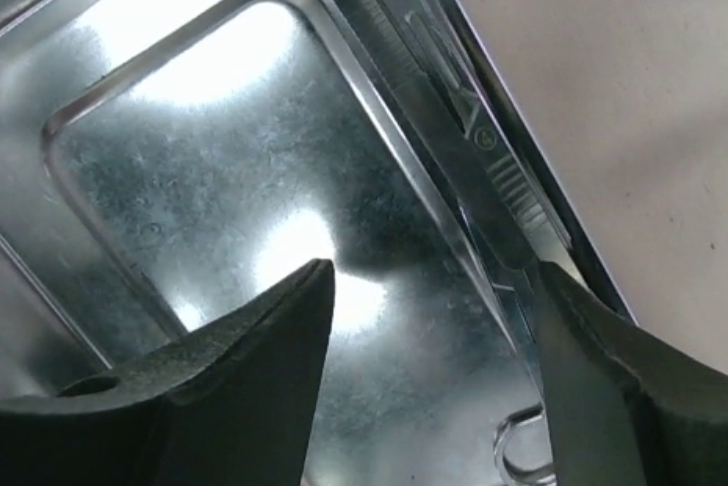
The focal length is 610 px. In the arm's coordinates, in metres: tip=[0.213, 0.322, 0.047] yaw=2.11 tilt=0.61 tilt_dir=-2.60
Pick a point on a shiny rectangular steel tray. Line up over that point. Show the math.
Shiny rectangular steel tray: at (230, 82)
Going straight down, the gripper lands at: (435, 239)
Gap right in the picture ≈ -0.055 m
Gap up in the picture ≈ 0.045 m
Picture right, in the arm's axes = (cos(yaw), sin(yaw)) = (cos(2.11), sin(2.11)) = (-0.513, 0.858)
Picture up, in the arm's axes = (-sin(yaw), cos(yaw)) = (-0.858, -0.513)
Move = gap right × picture right + gap up × picture up = -0.055 × (-0.513, 0.858) + 0.045 × (-0.858, -0.513) = (-0.010, -0.070) m
Goal = tip + move = (0.213, 0.322) + (-0.010, -0.070) = (0.203, 0.252) m
Length of the move = √((-0.010)² + (-0.070)²) = 0.071 m
Lined up already (within 0.02 m)? 0.071 ≥ 0.02, so no
